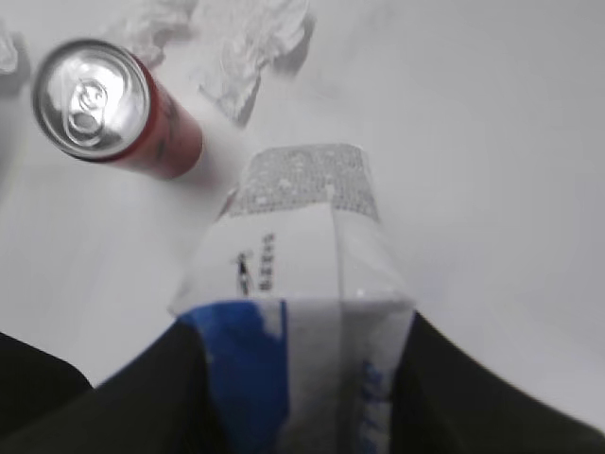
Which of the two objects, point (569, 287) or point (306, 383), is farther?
point (569, 287)

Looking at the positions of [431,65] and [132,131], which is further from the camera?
[431,65]

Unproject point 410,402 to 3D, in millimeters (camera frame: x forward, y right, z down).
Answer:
(71, 16, 29)

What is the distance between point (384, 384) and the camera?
86mm

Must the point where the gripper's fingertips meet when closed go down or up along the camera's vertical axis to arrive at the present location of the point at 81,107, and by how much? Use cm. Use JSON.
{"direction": "up", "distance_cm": 7.5}

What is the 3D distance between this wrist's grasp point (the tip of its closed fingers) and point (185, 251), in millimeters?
264

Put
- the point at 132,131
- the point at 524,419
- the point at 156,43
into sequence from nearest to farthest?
the point at 524,419 < the point at 132,131 < the point at 156,43

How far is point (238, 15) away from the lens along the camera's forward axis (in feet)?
1.197

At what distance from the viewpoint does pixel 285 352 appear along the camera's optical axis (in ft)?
0.257

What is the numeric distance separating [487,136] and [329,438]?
34.7cm

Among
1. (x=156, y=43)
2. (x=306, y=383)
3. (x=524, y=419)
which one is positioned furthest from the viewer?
(x=156, y=43)

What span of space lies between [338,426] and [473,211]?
32.9cm

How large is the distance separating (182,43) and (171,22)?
19mm

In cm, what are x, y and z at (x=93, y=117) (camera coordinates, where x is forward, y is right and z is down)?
(22.7, -10.3, -4.5)

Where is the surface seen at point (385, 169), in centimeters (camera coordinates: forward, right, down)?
(37.8, 6.6, -3.3)

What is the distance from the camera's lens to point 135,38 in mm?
362

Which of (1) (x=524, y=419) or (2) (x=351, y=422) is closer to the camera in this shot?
(1) (x=524, y=419)

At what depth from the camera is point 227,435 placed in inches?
3.33

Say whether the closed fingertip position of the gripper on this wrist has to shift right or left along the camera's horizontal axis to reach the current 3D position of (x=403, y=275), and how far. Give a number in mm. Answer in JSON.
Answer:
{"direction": "right", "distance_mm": 82}

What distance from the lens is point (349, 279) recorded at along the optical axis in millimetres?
80

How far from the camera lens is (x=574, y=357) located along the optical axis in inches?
15.31

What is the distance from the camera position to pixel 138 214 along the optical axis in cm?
36.6

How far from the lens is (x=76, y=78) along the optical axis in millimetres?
225

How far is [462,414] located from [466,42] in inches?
14.80

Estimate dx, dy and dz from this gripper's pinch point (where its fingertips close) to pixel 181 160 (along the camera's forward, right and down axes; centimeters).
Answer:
(19.9, -8.4, -6.0)

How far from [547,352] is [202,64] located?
363 mm

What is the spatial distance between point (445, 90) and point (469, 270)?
0.149 m
